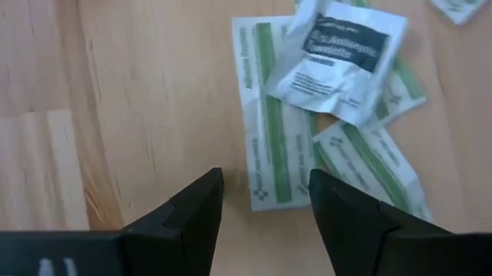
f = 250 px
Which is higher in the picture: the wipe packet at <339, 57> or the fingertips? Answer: the wipe packet at <339, 57>
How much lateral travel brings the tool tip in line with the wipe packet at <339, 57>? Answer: 3.4 cm to the right
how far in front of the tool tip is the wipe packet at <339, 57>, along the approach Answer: 2.9 cm
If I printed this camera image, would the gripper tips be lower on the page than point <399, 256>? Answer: no
